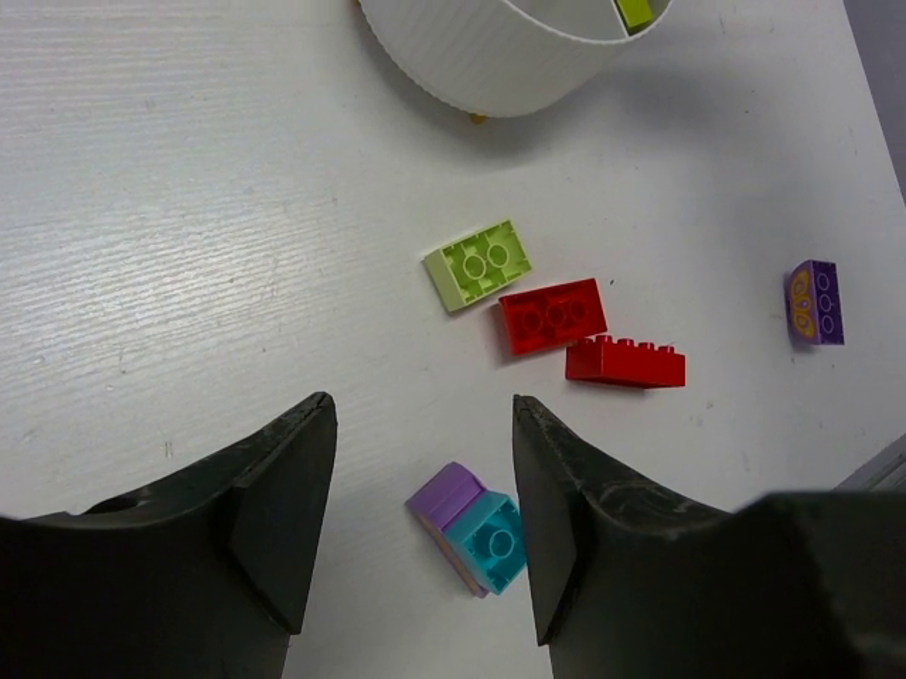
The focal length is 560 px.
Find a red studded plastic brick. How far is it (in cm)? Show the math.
Location: (552, 317)
Endpoints: (547, 287), (560, 344)
Apparent size = sqrt((560 - 547)^2 + (344 - 287)^2) = 58 px
Actual size ≈ 3.2 cm
Depth = focal length * actual size / apparent size = 560 * 3.2 / 58 = 30.9 cm
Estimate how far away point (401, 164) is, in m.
0.295
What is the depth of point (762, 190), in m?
0.427
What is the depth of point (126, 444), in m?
0.227
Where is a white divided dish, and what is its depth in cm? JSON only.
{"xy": [491, 57], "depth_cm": 24.5}
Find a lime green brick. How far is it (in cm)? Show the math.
Location: (476, 265)
Endpoints: (436, 285), (520, 244)
Apparent size = sqrt((520 - 436)^2 + (285 - 244)^2) = 93 px
Actual size ≈ 5.2 cm
Depth = focal length * actual size / apparent size = 560 * 5.2 / 93 = 31.3 cm
